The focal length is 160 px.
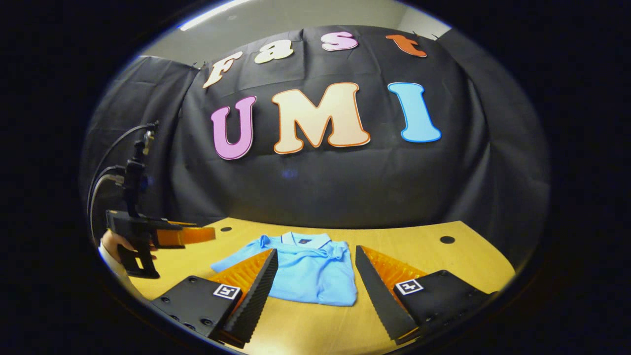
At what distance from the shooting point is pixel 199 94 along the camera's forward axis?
0.590m

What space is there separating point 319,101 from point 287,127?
0.168m

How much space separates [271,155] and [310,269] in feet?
1.531

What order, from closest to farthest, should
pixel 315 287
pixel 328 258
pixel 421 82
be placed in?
pixel 315 287 < pixel 328 258 < pixel 421 82

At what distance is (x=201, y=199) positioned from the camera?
2.223ft

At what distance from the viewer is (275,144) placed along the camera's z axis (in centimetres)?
57.3

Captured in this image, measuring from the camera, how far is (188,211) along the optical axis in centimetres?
70.8

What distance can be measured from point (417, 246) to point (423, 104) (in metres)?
0.581

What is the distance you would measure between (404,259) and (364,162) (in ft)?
1.239

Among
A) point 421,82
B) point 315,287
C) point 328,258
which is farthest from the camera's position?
point 421,82

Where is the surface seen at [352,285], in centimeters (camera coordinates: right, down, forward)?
(7.4, 24.1, 25.3)

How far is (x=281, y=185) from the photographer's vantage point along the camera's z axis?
0.600 metres

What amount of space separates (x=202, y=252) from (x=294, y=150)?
1.706 feet

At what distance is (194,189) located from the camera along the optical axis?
0.679 metres

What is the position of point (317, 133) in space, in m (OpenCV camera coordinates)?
(0.002, -0.195, 0.543)

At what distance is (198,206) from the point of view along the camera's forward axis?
0.686 m

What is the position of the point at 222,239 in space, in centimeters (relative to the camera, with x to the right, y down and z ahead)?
(-34.5, 23.9, 46.8)

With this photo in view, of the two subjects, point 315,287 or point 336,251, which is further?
point 336,251

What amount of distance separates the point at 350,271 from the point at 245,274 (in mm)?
300

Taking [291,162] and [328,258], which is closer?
[328,258]

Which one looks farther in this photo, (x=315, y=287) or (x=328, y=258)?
(x=328, y=258)

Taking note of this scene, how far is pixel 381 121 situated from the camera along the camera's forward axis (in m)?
0.496

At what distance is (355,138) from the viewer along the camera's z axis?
0.524 metres
